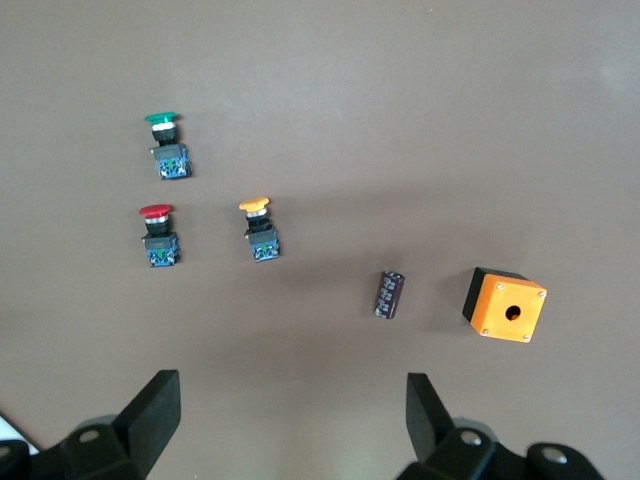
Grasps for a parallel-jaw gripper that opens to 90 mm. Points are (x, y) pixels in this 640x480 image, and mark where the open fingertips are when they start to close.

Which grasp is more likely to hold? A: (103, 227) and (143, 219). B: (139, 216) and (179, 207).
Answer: B

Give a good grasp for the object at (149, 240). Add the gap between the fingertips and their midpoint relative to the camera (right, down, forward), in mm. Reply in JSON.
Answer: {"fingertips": [[139, 235], [184, 233]], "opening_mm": 61, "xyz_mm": [-215, -9, 518]}

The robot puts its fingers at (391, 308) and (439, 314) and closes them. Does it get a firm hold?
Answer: No

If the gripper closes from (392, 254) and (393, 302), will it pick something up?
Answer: No

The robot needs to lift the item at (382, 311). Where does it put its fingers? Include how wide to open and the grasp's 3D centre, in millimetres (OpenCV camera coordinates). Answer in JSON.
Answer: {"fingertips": [[371, 288], [403, 295]], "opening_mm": 48, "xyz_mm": [93, 72, 553]}

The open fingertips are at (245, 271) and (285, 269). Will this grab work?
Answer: No

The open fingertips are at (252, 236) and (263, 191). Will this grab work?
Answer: No

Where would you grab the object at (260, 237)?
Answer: [[239, 232], [282, 223]]

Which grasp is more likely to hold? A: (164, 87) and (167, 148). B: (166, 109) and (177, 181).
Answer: B

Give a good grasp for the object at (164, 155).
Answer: [[147, 149], [193, 142]]

